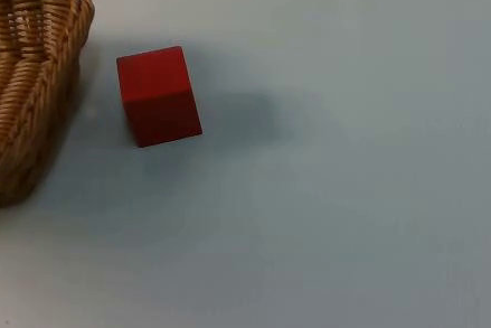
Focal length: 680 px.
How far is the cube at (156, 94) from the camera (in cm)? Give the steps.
Physical span ≈ 6.7 cm
Opposite edges: (147, 53), (167, 141)
Span in pixels = √((167 - 147)² + (141 - 53)²) = 90 px
Depth = focal length · physical span / span in pixels = 680 · 6.7 / 90 = 50.6 cm
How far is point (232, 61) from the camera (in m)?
0.57
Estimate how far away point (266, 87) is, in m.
0.55
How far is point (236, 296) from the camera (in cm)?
42.0
